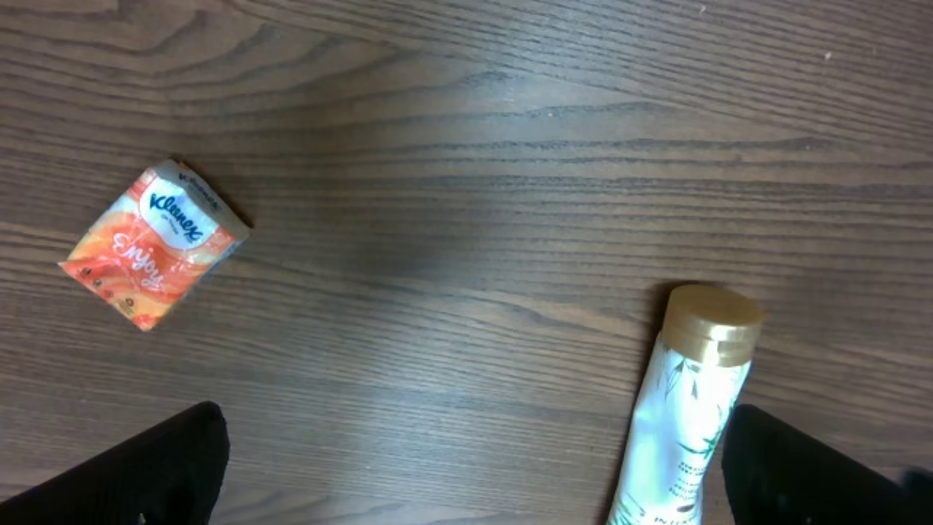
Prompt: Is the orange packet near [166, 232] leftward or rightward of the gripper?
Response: left

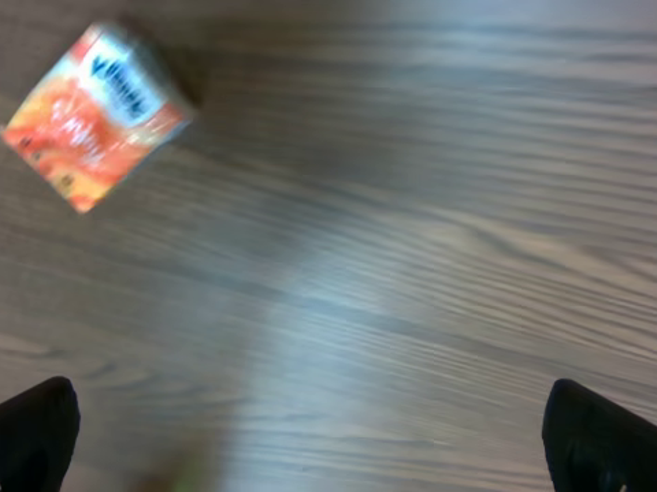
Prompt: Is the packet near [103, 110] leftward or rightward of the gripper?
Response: left

